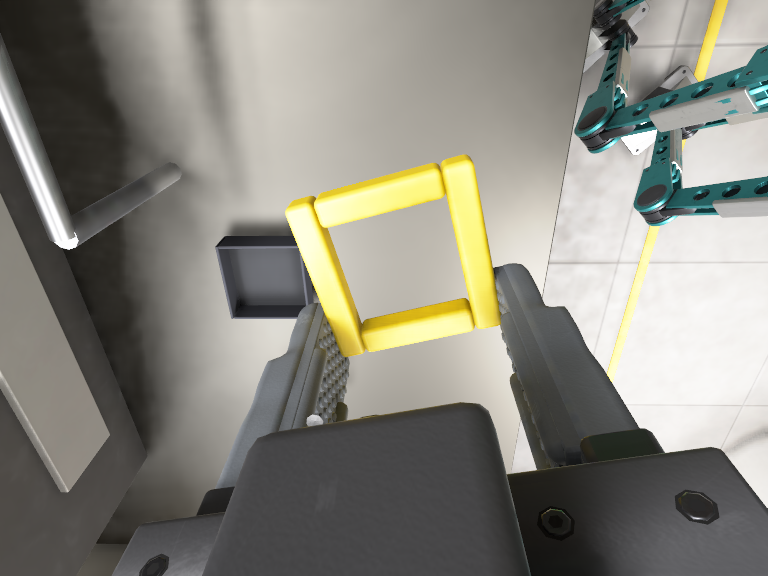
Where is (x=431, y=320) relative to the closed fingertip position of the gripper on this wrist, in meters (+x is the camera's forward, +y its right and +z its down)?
(-0.011, 0.004, 0.000)

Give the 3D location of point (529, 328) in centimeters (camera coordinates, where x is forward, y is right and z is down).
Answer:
(11.4, 3.7, 1.0)

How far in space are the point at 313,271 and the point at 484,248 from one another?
0.05 metres

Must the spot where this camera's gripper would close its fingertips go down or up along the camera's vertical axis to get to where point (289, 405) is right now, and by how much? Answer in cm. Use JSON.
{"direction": "down", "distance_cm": 1.9}

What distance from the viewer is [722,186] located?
2.535ft

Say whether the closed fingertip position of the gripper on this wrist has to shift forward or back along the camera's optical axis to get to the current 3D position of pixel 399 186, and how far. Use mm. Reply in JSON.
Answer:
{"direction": "back", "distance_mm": 32}

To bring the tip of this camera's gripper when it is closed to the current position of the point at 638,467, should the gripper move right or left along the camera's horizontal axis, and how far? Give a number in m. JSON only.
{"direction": "right", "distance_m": 0.025}

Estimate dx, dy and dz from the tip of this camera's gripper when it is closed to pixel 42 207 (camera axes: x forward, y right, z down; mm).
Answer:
(117, -221, -60)

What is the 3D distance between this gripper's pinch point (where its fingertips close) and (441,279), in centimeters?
32.8

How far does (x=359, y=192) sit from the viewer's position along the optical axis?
12.7 cm

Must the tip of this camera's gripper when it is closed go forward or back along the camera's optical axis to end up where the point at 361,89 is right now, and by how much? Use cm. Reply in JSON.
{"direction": "forward", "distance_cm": 23.3}

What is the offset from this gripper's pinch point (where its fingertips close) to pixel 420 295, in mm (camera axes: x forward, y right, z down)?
(334, 29, -2)

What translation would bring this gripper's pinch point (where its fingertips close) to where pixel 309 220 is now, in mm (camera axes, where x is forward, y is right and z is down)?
(-27, -33, -30)

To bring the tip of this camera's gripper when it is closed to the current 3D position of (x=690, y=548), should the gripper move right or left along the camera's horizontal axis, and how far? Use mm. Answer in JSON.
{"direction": "right", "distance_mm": 26}

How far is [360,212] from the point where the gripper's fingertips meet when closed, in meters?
0.05

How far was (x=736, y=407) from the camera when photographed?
5.530ft

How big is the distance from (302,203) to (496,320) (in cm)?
7.1

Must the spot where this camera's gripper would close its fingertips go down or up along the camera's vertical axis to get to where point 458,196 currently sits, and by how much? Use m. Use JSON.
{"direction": "up", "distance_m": 0.036}

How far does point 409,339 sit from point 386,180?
54mm

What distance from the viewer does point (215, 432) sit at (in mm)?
608
